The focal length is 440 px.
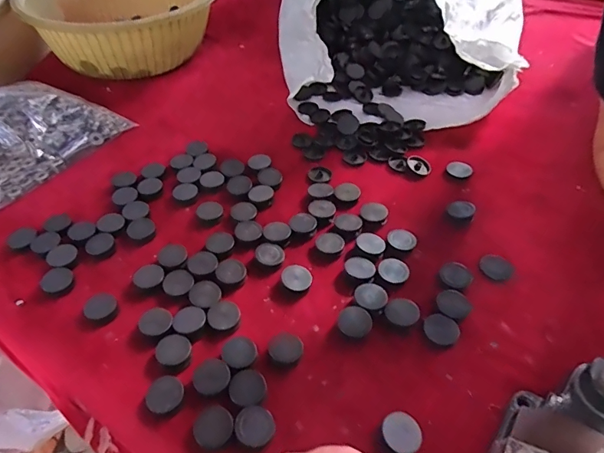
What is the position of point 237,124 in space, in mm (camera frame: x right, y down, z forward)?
(-111, -176, 749)

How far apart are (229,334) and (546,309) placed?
1.070ft

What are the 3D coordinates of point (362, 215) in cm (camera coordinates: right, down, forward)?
(7.2, -1.4, 54.2)

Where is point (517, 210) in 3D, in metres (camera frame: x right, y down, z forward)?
(0.269, -0.020, 0.573)

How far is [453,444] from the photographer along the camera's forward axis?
14.84 inches

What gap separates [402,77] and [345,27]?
0.141 metres

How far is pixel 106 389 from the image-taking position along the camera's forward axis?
0.408 meters

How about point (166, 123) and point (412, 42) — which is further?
point (412, 42)

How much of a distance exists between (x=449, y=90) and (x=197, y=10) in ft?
1.452

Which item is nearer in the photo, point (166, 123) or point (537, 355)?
point (537, 355)

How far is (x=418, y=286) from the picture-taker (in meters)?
0.477

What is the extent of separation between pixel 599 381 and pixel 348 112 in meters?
0.465

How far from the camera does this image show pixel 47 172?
591 millimetres

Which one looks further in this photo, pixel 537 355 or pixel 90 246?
pixel 90 246

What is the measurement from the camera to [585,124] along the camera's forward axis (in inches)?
26.99

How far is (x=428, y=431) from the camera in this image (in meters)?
0.381

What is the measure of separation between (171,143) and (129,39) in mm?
195

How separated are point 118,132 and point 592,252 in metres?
0.644

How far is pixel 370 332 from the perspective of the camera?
435mm

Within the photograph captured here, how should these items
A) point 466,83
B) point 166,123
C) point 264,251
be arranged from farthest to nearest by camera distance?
point 466,83
point 166,123
point 264,251

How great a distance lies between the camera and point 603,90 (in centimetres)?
57.1

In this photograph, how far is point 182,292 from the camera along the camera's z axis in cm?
46.0

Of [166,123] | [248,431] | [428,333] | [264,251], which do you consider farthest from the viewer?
[166,123]
